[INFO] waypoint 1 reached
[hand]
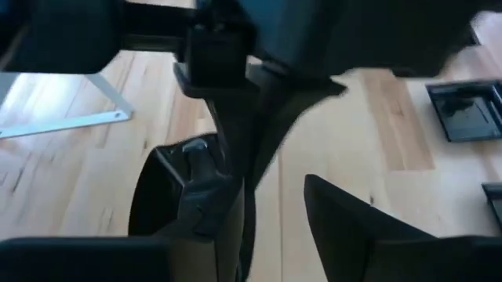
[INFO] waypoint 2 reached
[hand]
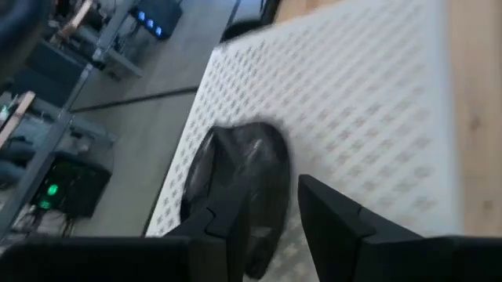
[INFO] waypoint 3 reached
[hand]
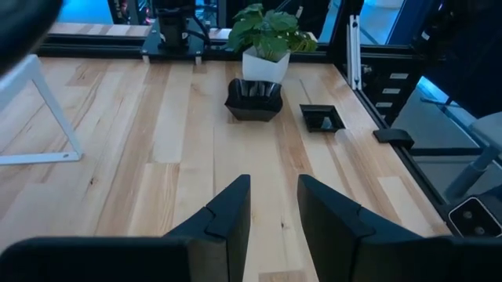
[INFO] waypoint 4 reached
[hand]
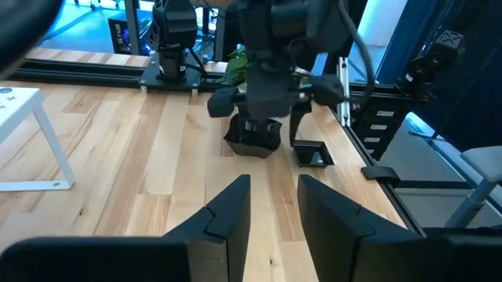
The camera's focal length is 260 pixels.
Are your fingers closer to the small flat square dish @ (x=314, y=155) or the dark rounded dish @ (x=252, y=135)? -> the dark rounded dish
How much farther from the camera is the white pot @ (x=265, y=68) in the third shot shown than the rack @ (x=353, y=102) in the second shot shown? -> 281 mm
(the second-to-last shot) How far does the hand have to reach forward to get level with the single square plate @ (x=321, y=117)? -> 319 mm
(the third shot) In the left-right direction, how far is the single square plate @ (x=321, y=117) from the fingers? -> right by 105 mm
